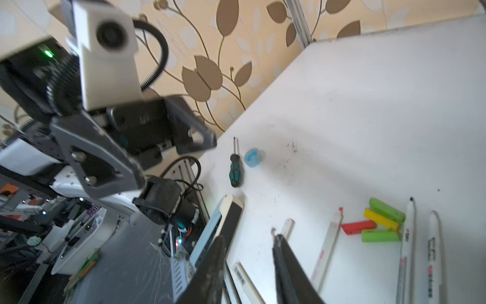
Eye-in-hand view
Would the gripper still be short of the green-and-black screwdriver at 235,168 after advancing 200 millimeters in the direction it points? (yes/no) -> yes
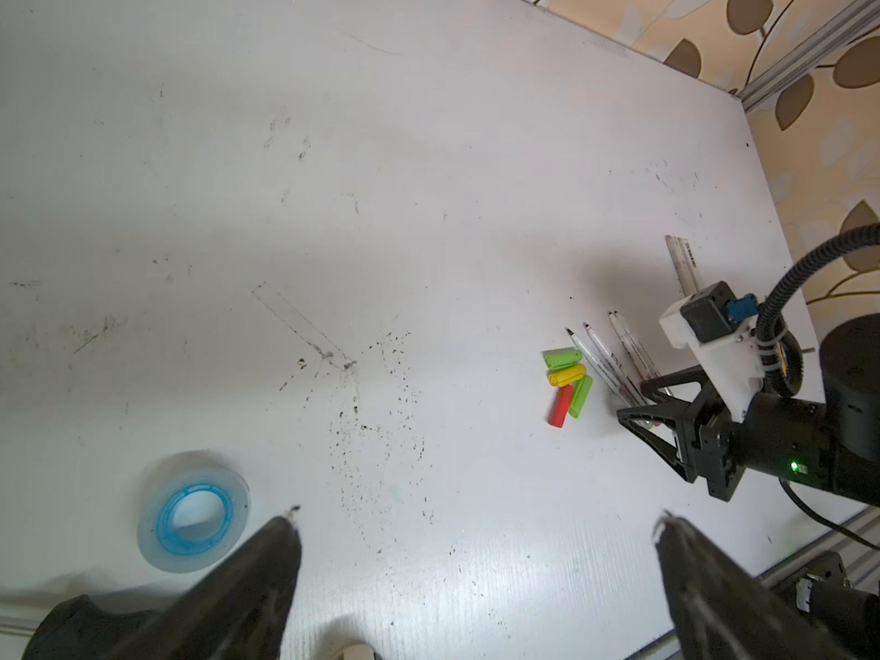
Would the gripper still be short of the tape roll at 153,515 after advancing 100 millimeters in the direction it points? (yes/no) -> no
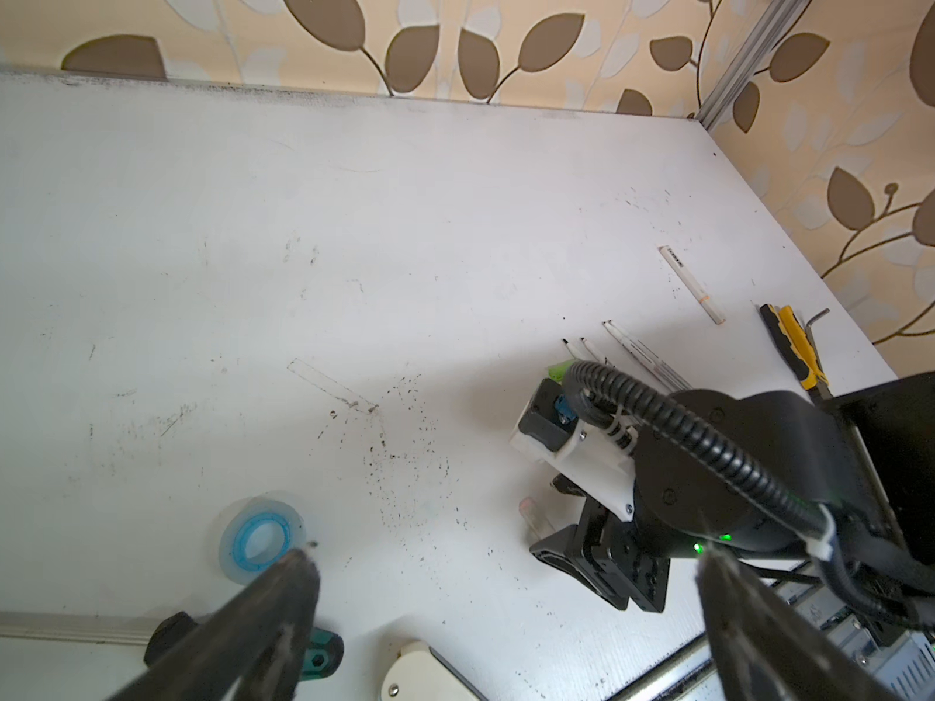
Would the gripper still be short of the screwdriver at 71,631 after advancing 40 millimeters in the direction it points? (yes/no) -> yes
